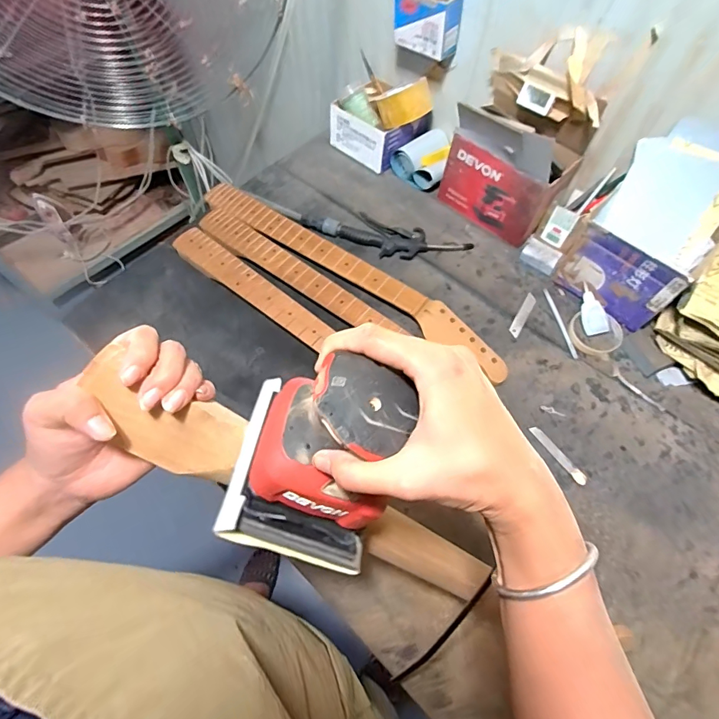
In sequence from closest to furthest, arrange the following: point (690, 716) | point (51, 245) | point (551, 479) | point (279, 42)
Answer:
point (551, 479) < point (690, 716) < point (279, 42) < point (51, 245)

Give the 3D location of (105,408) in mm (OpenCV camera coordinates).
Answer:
(-169, 32, 285)

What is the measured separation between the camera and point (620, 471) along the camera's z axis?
618 millimetres

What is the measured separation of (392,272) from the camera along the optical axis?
2.539 feet

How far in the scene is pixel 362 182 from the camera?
2.868 ft

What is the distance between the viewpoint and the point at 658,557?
56.5cm

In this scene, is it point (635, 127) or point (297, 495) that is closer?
point (297, 495)

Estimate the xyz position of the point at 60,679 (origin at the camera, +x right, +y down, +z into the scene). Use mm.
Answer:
(-118, 127, 169)

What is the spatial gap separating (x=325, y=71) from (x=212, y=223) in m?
0.65

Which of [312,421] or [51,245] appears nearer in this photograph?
[312,421]

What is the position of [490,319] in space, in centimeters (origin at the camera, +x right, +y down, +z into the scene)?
(22.6, -7.0, 73.6)

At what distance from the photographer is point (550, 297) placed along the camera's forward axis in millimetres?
767

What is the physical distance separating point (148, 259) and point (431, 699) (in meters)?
0.81

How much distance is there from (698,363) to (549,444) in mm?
271

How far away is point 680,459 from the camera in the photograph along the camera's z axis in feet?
2.05

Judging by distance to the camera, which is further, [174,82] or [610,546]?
[174,82]

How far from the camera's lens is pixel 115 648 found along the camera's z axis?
0.19 m

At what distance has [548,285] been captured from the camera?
2.525 ft

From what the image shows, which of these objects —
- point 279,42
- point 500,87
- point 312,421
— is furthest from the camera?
point 279,42

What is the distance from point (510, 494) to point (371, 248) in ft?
2.07

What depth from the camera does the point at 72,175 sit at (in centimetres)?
155.7

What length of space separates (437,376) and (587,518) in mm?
485

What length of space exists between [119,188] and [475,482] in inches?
72.15
